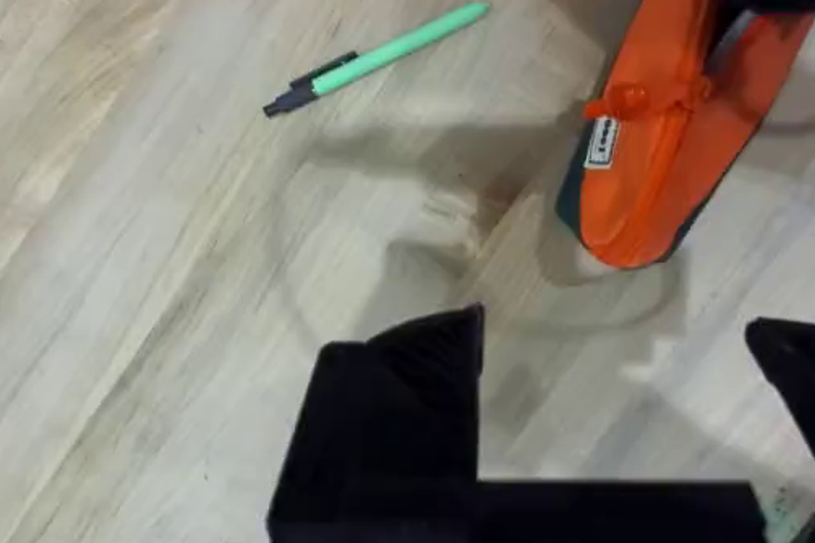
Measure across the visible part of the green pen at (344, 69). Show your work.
Real span: about 14.2 cm
Endpoints: (264, 109), (482, 3)
Span in the image = sqrt((482 - 264)^2 + (109 - 3)^2) = 242 px
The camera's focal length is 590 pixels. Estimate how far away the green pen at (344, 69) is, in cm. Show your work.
Distance = focal length * real span / span in the image = 590 * 14.2 / 242 = 34.6 cm
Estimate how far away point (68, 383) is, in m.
0.373
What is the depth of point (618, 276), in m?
0.375
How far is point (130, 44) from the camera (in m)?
0.348
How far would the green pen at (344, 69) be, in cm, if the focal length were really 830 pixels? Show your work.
Distance = focal length * real span / span in the image = 830 * 14.2 / 242 = 48.7 cm
